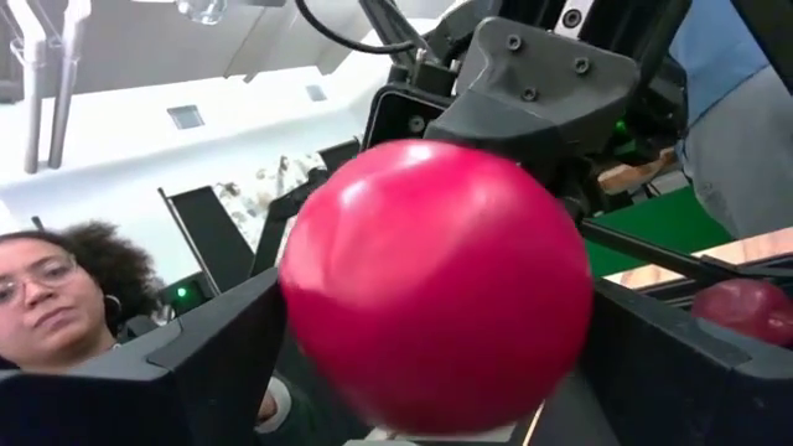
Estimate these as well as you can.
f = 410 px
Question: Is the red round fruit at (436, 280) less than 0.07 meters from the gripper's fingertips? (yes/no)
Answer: yes

